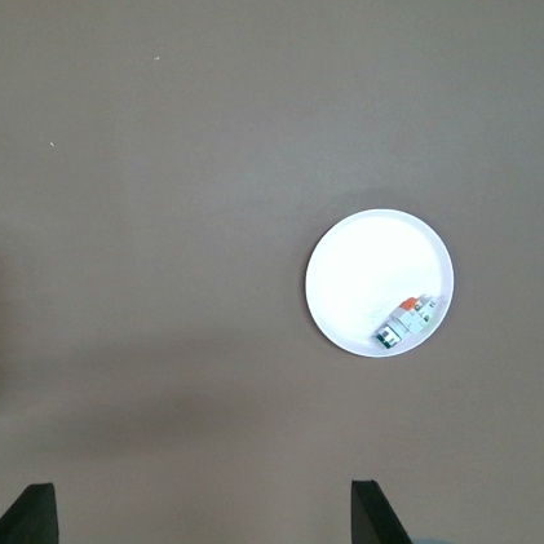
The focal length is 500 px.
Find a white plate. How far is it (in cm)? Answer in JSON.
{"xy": [381, 256], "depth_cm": 62.7}
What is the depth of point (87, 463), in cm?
67.0
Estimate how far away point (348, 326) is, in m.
0.638
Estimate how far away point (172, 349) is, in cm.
65.0
